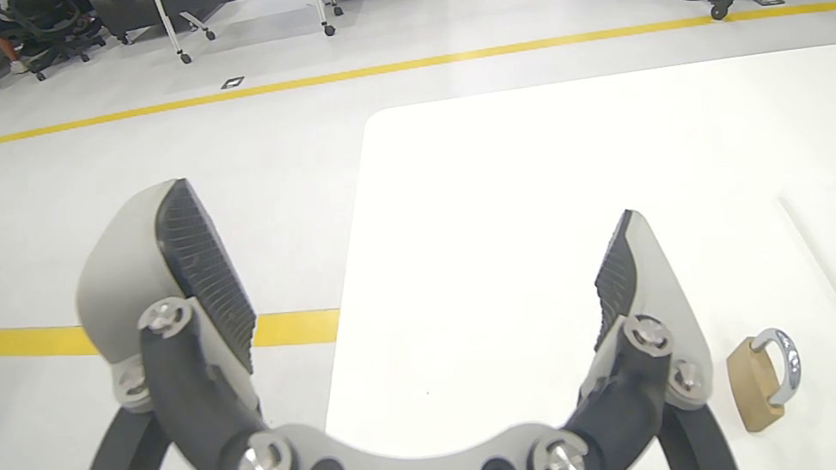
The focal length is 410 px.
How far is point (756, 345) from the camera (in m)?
0.227
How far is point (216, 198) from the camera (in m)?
1.647
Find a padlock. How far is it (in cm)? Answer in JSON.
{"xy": [765, 381], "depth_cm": 21.8}
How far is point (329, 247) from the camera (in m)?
1.353
